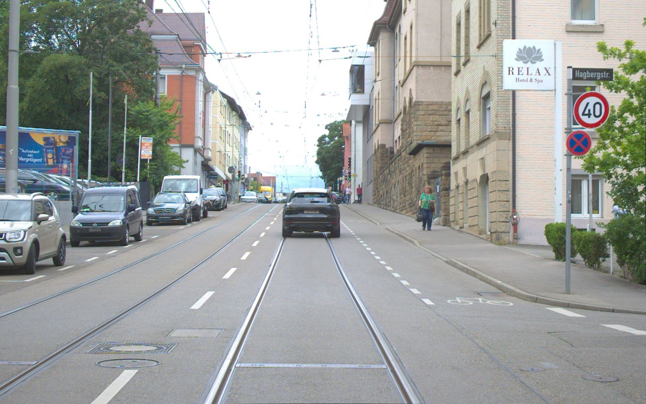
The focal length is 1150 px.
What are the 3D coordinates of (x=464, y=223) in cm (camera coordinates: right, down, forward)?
(550, 95, 4417)

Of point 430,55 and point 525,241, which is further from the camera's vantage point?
point 430,55

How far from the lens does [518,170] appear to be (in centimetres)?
3467

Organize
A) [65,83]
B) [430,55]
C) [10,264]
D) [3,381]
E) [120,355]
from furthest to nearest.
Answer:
[65,83], [430,55], [10,264], [120,355], [3,381]

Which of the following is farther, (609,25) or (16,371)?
(609,25)

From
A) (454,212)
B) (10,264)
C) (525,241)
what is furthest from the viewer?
(454,212)

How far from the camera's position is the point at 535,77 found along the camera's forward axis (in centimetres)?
2763

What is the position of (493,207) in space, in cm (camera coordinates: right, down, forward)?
(573, 33, 3830)

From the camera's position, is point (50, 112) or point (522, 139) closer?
point (522, 139)

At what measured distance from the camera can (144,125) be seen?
241 feet

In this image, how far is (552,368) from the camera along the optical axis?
10125mm

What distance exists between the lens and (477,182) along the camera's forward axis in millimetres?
41774

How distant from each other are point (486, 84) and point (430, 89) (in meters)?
21.5

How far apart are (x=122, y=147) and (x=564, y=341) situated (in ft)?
195

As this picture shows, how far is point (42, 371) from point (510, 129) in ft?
86.8

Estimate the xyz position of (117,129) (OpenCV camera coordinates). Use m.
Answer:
(-12.33, -4.15, 70.08)

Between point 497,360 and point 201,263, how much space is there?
51.5 ft

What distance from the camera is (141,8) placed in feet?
237

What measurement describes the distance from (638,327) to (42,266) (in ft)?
40.2

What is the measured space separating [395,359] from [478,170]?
30.5 meters

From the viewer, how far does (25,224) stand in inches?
889

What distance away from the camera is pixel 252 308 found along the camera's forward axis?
51.4ft

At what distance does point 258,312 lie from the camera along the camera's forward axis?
49.0 feet
